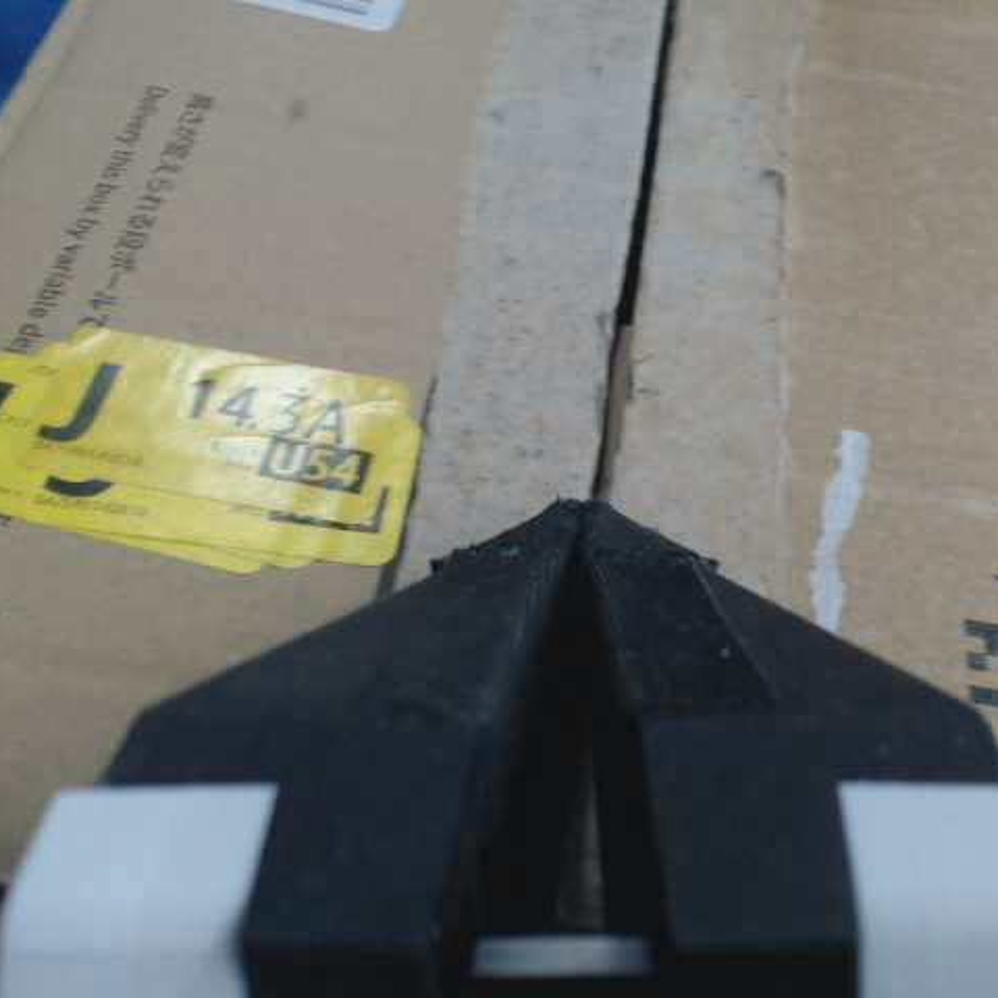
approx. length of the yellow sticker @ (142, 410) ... 2 in
